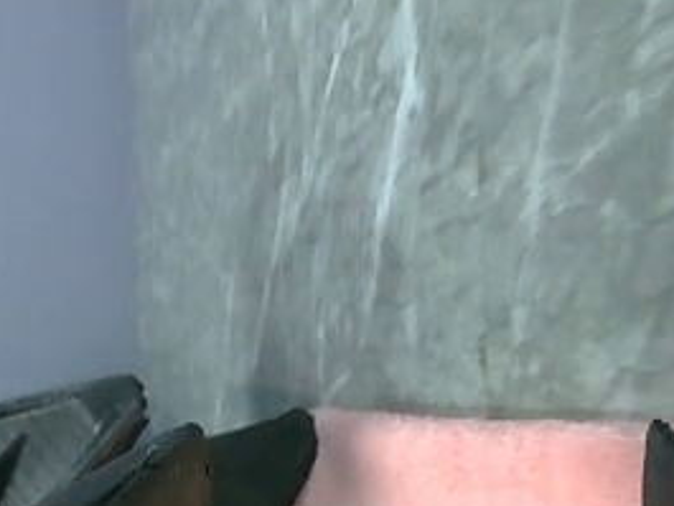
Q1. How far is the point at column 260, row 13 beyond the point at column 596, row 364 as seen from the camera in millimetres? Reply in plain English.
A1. The point at column 260, row 13 sits 206 mm further back.

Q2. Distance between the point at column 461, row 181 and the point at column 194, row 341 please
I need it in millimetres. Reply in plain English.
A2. It's about 303 mm.

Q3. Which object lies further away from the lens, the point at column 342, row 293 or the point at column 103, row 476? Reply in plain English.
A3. Looks like the point at column 342, row 293.

